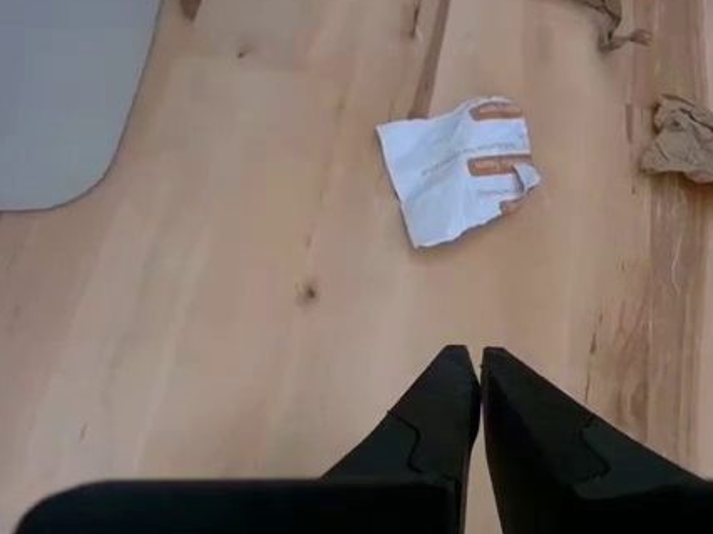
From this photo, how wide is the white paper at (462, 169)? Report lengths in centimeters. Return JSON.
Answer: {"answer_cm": 7.6}
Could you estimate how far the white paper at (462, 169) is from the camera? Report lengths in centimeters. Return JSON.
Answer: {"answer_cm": 27.0}
